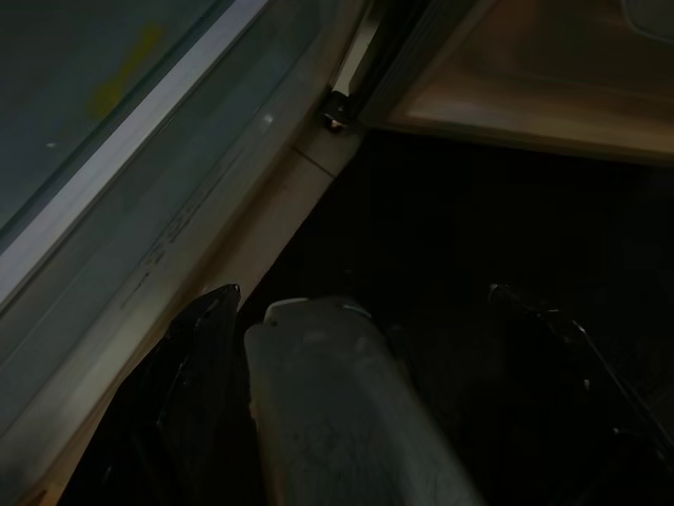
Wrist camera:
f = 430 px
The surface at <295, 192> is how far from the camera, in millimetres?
~522 millimetres
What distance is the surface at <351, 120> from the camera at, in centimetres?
~51.3 centimetres
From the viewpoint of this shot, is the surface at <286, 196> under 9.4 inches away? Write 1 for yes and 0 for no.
0
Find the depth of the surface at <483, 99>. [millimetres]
~478 millimetres
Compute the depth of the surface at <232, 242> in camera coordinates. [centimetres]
~48.7 centimetres
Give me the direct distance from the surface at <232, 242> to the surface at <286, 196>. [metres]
~0.087 metres
